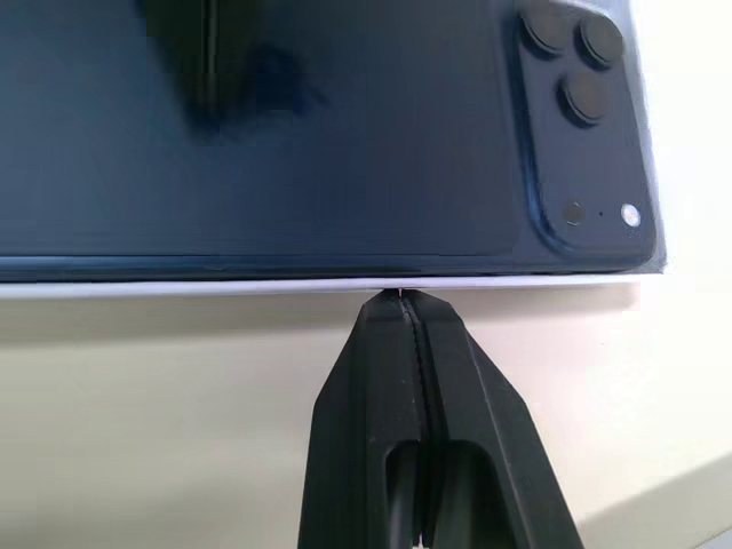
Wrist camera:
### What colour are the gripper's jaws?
Black

### Report the depth value at point [501, 456]. Measure in cm. Just the number.
5.7

### How much distance separates the camera from point [380, 342], in cm? Just the number.
7.3

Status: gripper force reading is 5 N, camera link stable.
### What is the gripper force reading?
The gripper force reading is 5 N.

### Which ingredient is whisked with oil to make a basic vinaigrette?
Vinegar

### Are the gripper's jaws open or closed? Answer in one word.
Closed

### distance from camera to the white box at [228, 287], in cm? Just the number.
8.6

### Please report the distance between the lens and point [220, 173]. Measure in cm. Just the number.
8.7

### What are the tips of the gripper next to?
The tips of the gripper are next to the long edge of a flat item showing round camera lenses.

